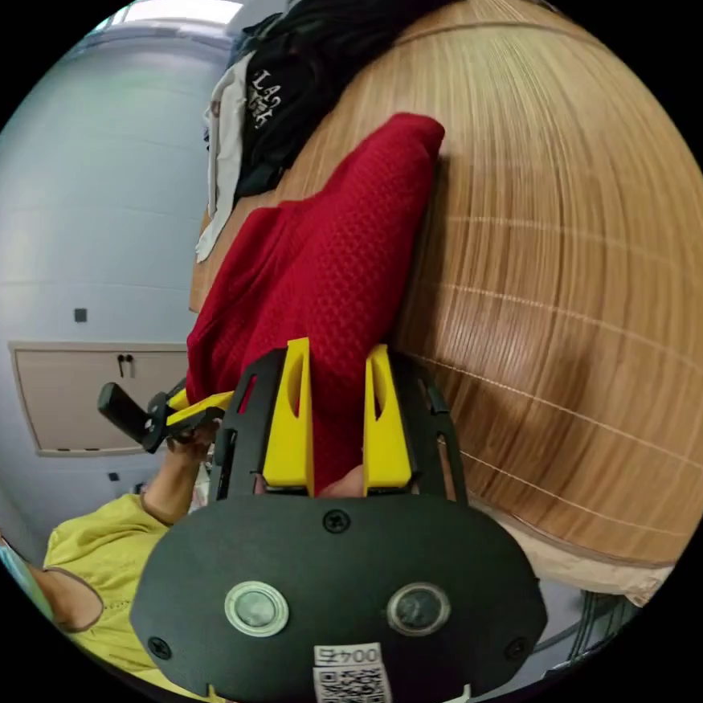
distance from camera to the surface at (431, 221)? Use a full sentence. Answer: The camera is separated from the surface at (431, 221) by 20.4 cm.
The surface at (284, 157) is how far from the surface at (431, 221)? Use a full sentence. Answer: The surface at (284, 157) lies at a distance from the surface at (431, 221) of about 41.9 cm.
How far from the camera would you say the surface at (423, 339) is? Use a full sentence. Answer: The picture puts the surface at (423, 339) at a depth of 21.5 cm.
